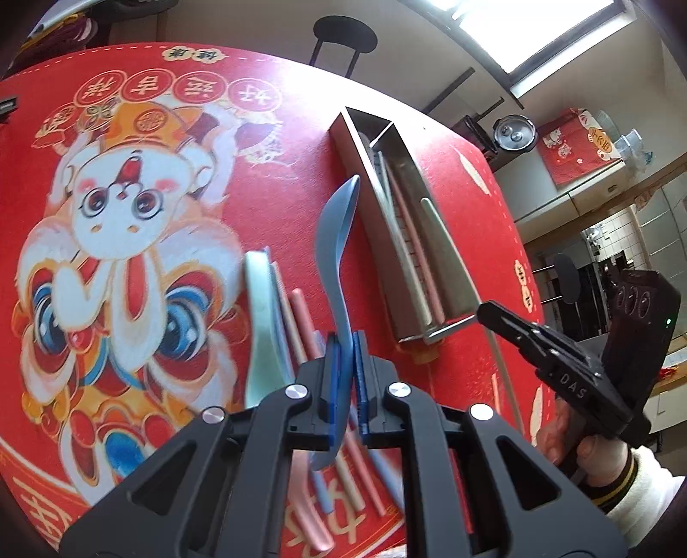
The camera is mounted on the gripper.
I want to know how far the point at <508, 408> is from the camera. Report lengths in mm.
314 millimeters.
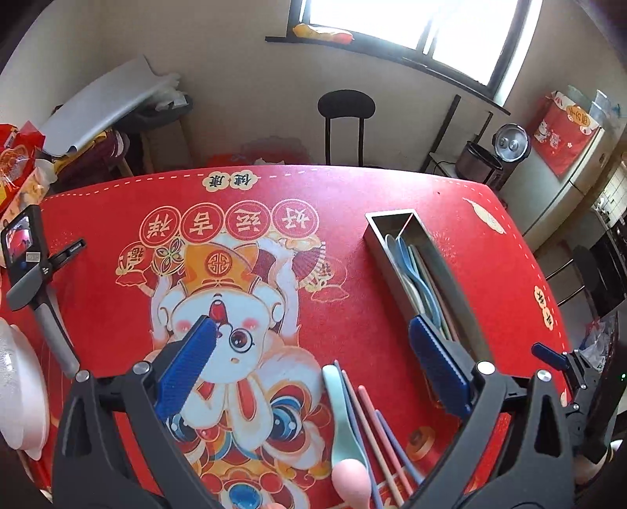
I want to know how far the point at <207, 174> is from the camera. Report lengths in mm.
408 millimeters.
